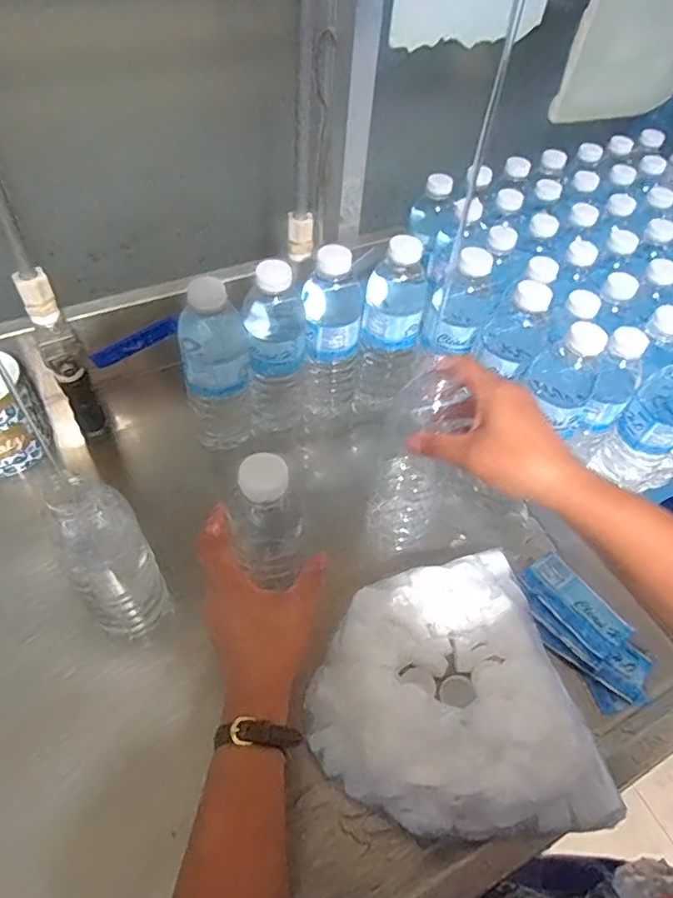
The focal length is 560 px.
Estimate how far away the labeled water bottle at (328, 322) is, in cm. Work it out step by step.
Endpoints: (332, 244), (332, 419)
Actual span ≈ 18.0 cm
Span in pixels = 419 - 244 = 175 px
Distance from the camera = focal length · actual span / span in pixels = 560 · 18.0 / 175 = 57.6 cm
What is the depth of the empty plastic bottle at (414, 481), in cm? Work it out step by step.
Endpoints: (428, 364), (417, 551)
Actual span ≈ 16.4 cm
Span in pixels = √((428 - 417)² + (551 - 364)²) = 187 px
Distance from the camera = focal length · actual span / span in pixels = 560 · 16.4 / 187 = 49.1 cm
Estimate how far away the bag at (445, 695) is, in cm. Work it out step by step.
Endpoints: (307, 738), (594, 738)
Actual span ≈ 23.5 cm
Span in pixels = 594 - 307 = 287 px
Distance from the camera = focal length · actual span / span in pixels = 560 · 23.5 / 287 = 45.9 cm
